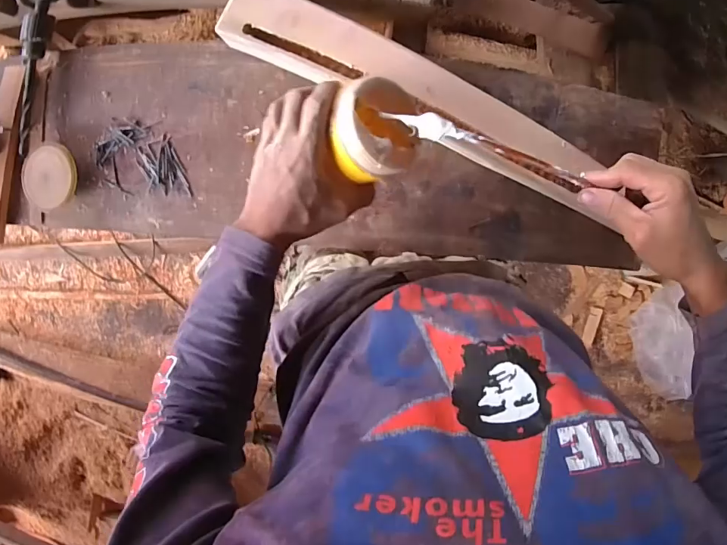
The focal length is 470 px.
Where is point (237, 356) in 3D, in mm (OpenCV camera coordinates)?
(-111, 75, 396)

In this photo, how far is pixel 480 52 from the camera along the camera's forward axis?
117.0cm

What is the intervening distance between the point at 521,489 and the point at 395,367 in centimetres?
16.2

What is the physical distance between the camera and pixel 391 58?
51.7 cm

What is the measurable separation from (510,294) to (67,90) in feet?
2.27

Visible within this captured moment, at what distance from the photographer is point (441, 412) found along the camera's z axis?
30.8 cm

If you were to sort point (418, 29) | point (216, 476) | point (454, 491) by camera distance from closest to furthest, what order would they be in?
point (454, 491), point (216, 476), point (418, 29)

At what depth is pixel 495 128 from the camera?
21.32 inches

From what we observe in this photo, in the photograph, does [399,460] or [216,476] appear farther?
[216,476]

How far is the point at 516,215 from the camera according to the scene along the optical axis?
2.178 ft

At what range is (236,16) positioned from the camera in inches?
19.06

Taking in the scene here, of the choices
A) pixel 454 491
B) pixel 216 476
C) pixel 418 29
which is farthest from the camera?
pixel 418 29

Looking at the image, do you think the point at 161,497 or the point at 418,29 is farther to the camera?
the point at 418,29

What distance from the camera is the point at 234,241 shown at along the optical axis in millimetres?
393

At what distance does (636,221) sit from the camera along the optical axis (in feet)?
1.05

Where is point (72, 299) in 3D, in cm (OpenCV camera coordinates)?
(-103.5, 10.4, 141.8)

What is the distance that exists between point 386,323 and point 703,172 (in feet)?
5.96

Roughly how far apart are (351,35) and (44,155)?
19.26 inches

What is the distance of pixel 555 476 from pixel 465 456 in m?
0.06

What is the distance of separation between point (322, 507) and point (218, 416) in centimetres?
17.9

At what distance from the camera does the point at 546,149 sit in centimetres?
54.7

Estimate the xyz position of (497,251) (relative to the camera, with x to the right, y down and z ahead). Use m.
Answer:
(0.204, -0.031, 0.686)
